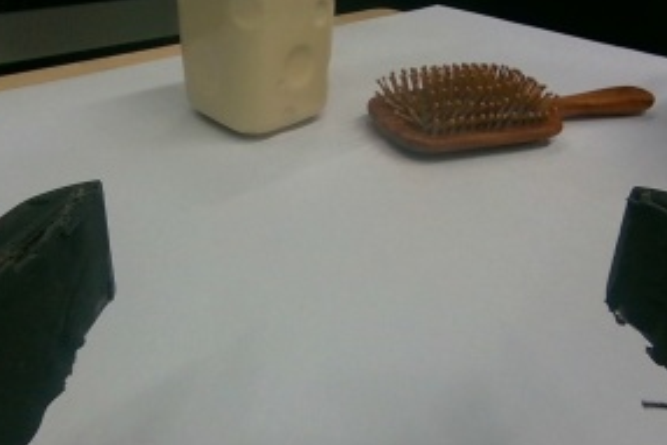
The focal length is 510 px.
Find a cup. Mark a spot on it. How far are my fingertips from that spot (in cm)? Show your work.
Where the fingertips would meet: pixel (355, 217), depth ~ 11.4 cm
Cup: pixel (255, 33), depth ~ 29.8 cm
Forward = object depth - fingertip depth = 29.8 - 11.4 = 18.4 cm
Right of the fingertips ~ -4.3 cm
Down from the fingertips ~ -9.6 cm
Straight-line distance = sqrt(forward**2 + right**2 + down**2) = sqrt(18.4**2 + (-4.3)**2 + (-9.6)**2) = 21.2 cm
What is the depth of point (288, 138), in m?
0.344
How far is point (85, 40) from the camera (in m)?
1.706
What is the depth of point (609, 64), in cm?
52.1
